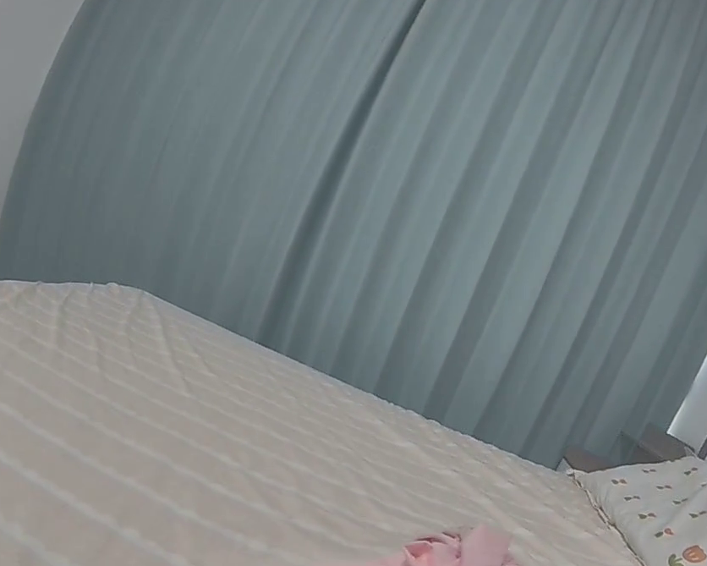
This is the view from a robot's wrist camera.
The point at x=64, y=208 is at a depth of 2.1 metres.
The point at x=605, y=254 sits 1.5 metres from the camera.
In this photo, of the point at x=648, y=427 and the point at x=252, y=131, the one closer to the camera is the point at x=648, y=427.
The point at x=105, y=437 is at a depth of 0.5 metres.
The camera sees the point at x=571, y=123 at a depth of 1.5 metres.
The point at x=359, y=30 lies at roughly 1.8 metres from the camera.
